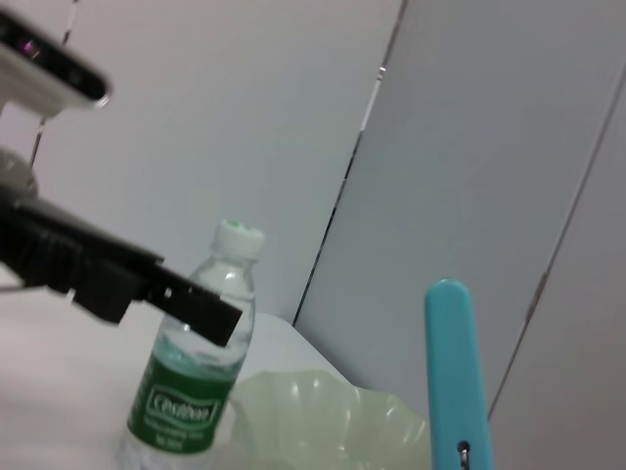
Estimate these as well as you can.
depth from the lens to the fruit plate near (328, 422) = 510 millimeters.
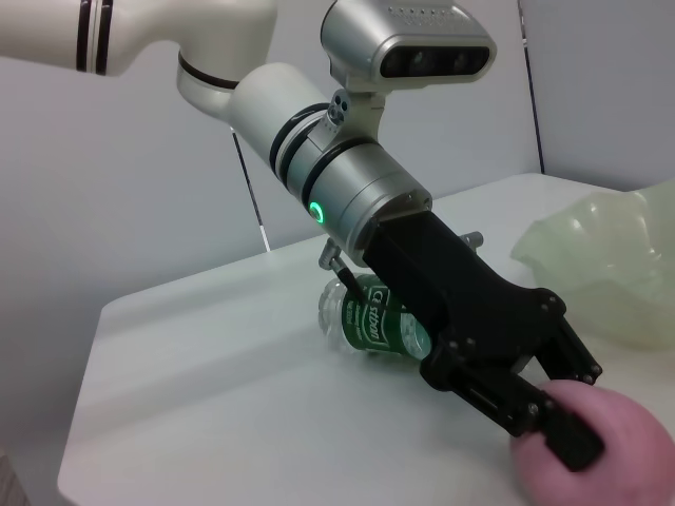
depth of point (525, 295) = 327 millimeters.
